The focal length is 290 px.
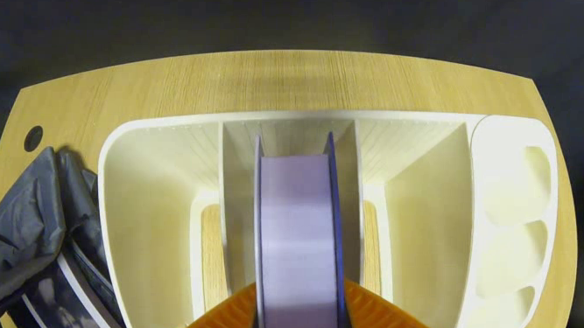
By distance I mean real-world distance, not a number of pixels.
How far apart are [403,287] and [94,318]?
38.2 centimetres

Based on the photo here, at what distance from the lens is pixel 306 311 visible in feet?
0.35

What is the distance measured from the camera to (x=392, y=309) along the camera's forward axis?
10.2 centimetres

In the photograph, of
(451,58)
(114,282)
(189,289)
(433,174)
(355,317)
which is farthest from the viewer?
(451,58)

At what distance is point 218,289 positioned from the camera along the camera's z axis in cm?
30.0

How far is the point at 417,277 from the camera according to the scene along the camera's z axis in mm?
241

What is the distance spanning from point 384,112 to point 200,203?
0.25m

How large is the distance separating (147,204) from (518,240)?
317 mm

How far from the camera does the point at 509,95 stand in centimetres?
39.0

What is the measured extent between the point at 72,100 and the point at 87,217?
31.4cm

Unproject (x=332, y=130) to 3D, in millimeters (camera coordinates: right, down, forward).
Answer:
(25, -23, 170)

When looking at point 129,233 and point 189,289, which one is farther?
point 189,289

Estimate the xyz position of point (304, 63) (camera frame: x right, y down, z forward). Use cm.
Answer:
(1.9, -17.3, 40.1)

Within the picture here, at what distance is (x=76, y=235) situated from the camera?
27.4 cm

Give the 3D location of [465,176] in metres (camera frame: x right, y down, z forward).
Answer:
(0.122, 0.009, 0.171)

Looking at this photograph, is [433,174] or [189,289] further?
[189,289]

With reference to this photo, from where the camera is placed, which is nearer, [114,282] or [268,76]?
[114,282]

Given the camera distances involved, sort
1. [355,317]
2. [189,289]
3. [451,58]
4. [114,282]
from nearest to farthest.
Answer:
[355,317] < [114,282] < [189,289] < [451,58]

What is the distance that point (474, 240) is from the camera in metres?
0.16

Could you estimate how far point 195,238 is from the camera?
12.36 inches

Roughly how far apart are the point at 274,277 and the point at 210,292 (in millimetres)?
238

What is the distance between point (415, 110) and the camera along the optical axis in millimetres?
375

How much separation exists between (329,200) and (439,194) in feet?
0.43
